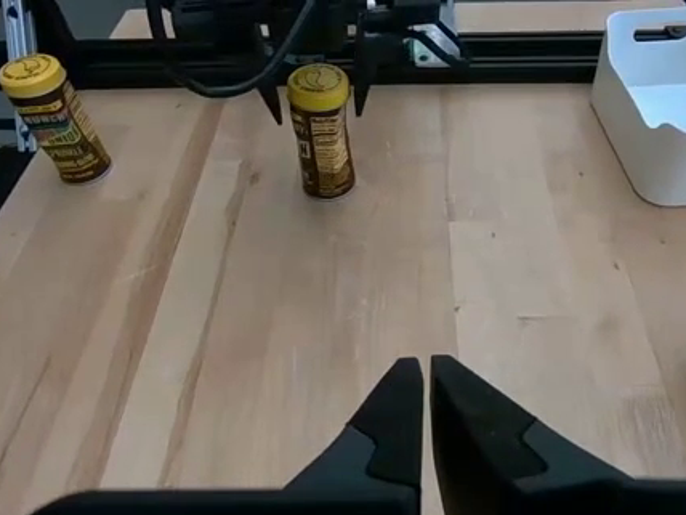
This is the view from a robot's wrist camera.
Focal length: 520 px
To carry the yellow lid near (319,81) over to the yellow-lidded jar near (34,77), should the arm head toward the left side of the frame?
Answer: Yes.
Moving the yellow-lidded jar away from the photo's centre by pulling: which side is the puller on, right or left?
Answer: Left.
